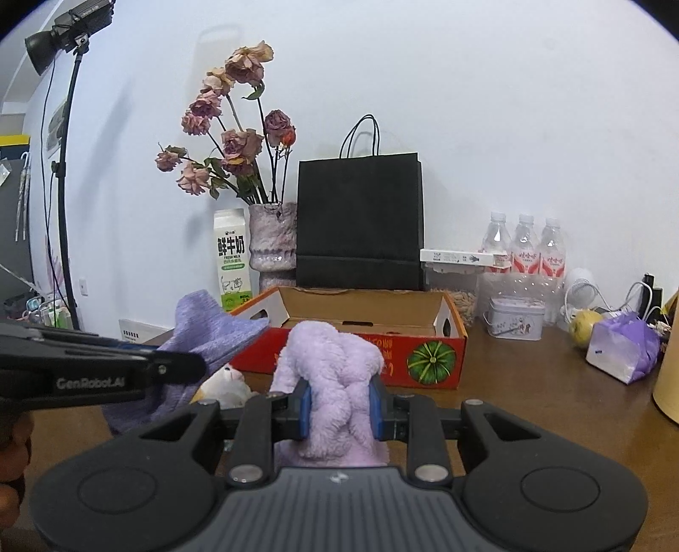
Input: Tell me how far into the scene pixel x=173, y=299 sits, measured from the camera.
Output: About 982 mm.
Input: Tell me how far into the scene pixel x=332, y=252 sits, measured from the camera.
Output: About 619 mm.
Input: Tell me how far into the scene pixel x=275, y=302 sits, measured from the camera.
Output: About 592 mm.
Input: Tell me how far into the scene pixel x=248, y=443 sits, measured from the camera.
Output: About 68 mm.
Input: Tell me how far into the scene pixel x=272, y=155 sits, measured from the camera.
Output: About 570 mm.
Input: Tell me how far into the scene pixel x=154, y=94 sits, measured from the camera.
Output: About 806 mm.
